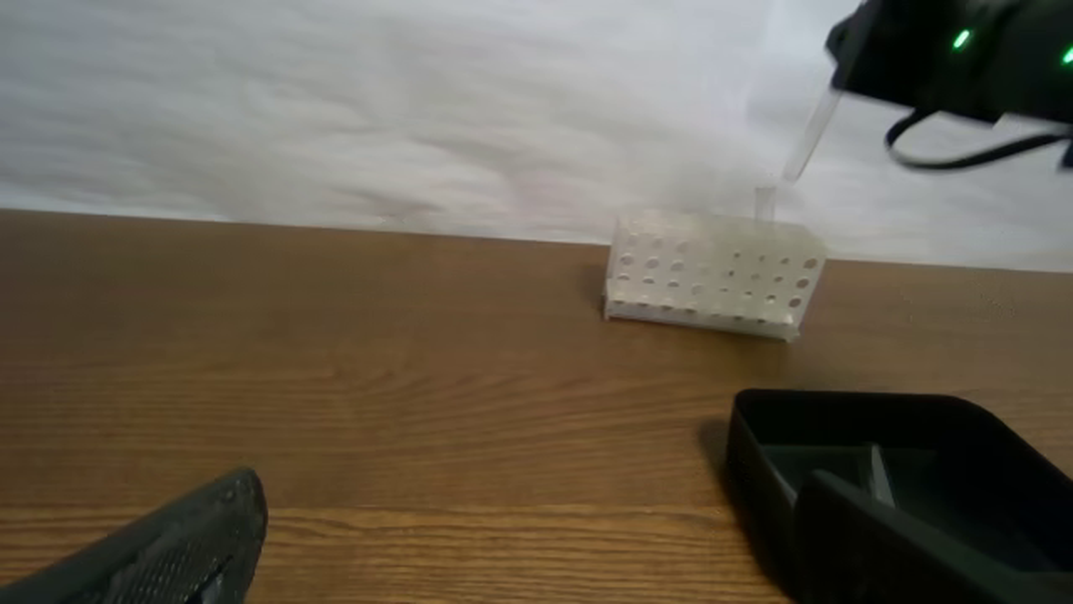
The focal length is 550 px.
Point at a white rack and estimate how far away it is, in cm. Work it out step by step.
Position in the image: (711, 274)
Opposite edges: (609, 259), (817, 285)
Size in the image = sqrt((817 - 609)^2 + (285 - 259)^2) = 210 px
Physical size: about 18.7 cm
Distance = focal length * physical size / size in the image = 550 * 18.7 / 210 = 49.0 cm
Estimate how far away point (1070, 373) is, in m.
0.498
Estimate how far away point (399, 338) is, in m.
0.449
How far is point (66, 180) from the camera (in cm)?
57.9
